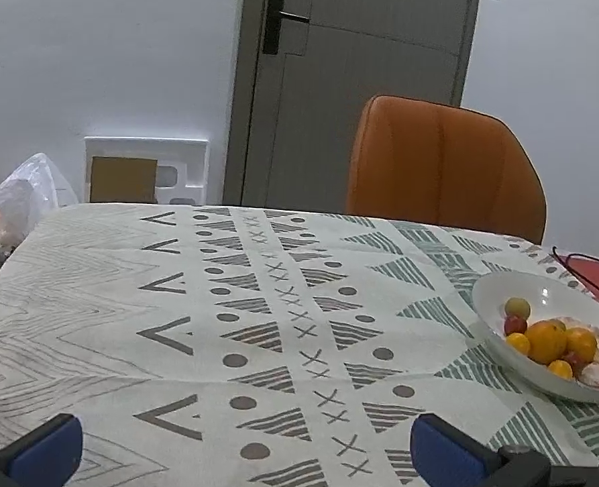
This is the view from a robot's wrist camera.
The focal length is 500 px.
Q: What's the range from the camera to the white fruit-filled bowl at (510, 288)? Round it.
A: 50 cm
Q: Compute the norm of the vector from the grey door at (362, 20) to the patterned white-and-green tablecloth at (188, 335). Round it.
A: 164 cm
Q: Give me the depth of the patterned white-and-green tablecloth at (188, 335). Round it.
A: 37 cm
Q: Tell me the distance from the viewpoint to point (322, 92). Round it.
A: 179 cm
